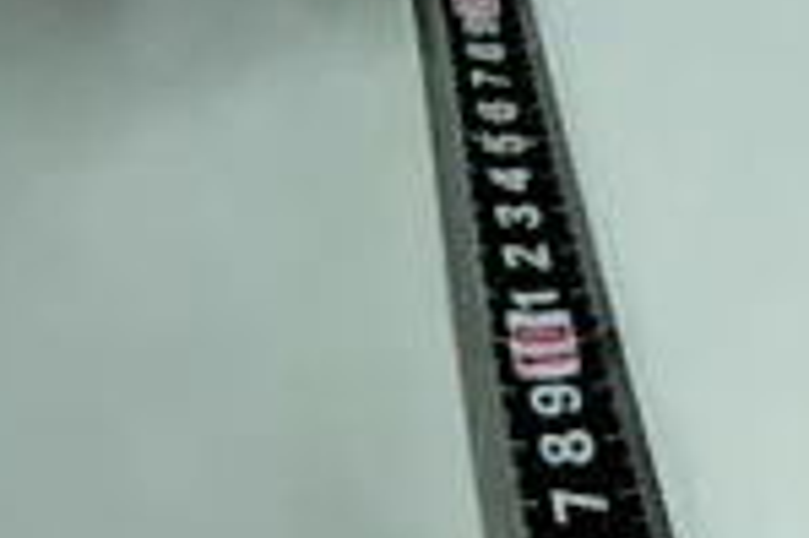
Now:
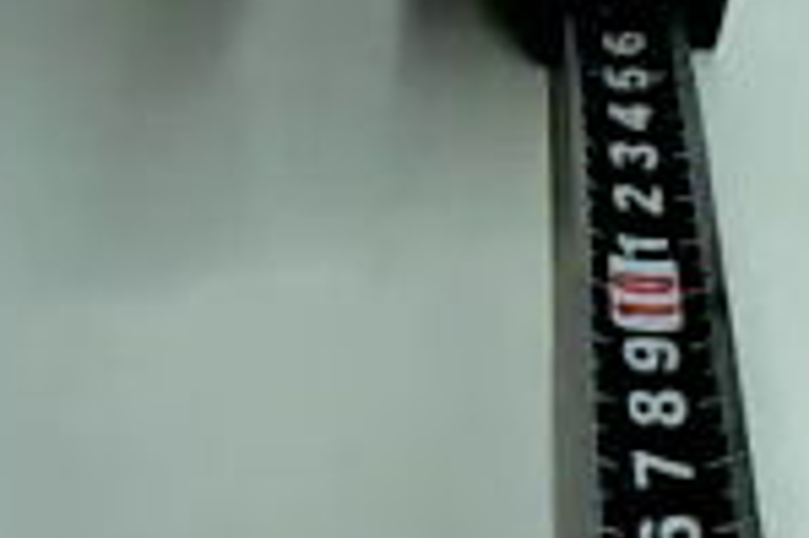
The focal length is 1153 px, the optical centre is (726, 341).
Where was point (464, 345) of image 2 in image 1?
[365, 128]
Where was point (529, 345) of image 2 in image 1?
[414, 121]
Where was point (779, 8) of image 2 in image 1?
out of view
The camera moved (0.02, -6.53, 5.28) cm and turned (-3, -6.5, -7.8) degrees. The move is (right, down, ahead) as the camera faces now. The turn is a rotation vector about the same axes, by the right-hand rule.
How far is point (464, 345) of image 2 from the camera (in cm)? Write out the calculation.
Match in image 1: (365, 128)
Lens distortion: too large to triangulate
Depth by eye ≈ 18.1 cm
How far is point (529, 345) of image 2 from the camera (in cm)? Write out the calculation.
Match in image 1: (414, 121)
Lens distortion: too large to triangulate
Depth by eye ≈ 18.1 cm
